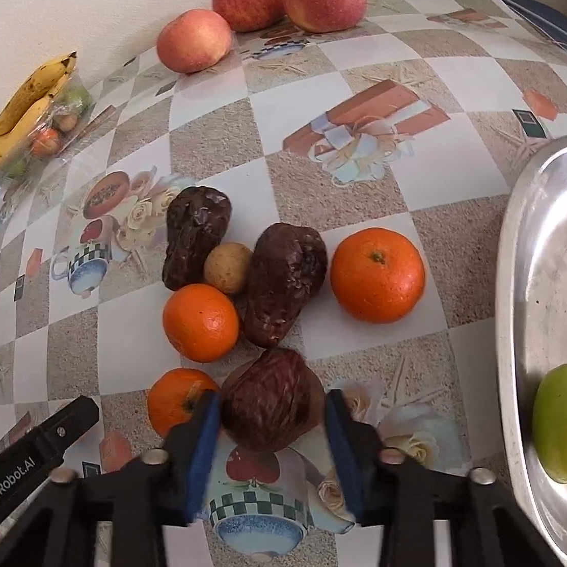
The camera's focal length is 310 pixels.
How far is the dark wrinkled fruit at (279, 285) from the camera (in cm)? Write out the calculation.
Actual size: about 2.9 cm
Endpoints: (247, 278), (315, 293)
Size in the image = sqrt((315 - 247)^2 + (293 - 278)^2) = 70 px
Depth = focal length * actual size / size in the image = 310 * 2.9 / 70 = 12.8 cm
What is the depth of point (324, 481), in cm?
12.5
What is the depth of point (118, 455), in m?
0.159
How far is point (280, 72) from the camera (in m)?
0.182
